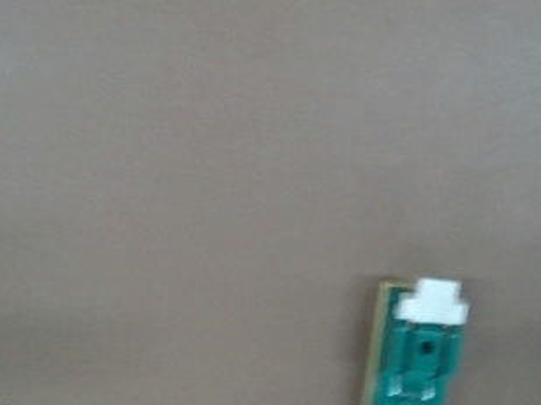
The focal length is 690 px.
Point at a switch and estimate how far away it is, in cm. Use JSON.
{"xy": [413, 375], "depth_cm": 42.3}
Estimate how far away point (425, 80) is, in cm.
44.9
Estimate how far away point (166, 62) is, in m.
0.442
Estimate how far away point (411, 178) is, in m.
0.454
